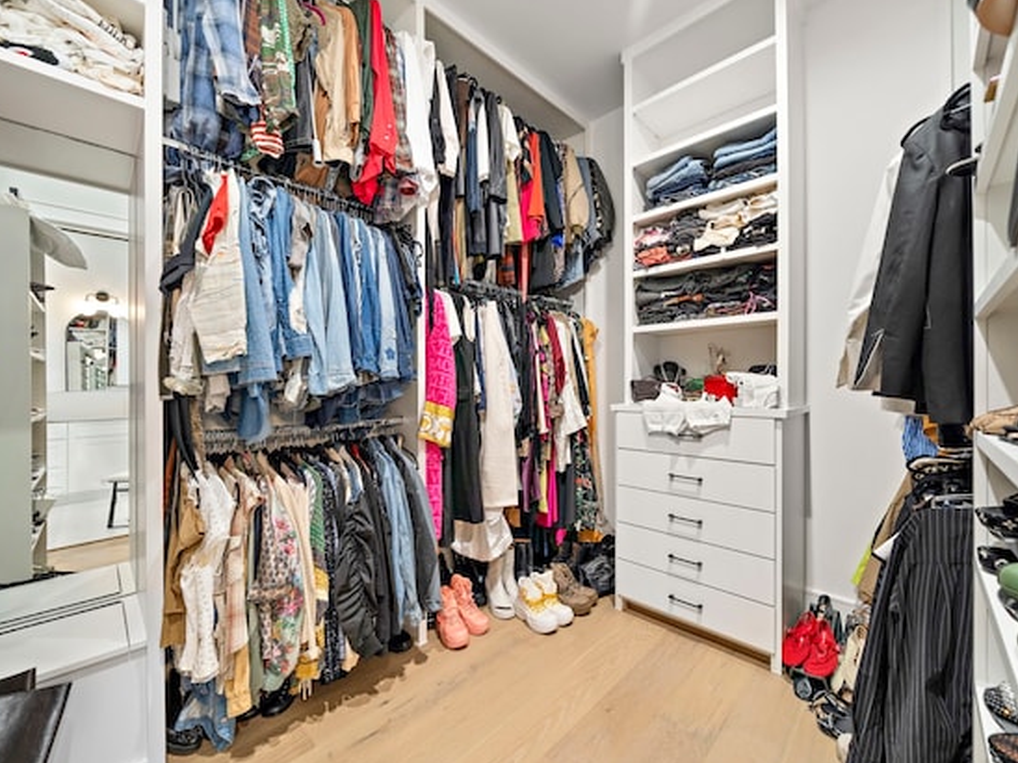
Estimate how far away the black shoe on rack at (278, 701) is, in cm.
155.3
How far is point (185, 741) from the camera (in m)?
1.38
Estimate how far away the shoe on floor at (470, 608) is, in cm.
206.4
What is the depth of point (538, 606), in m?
2.10
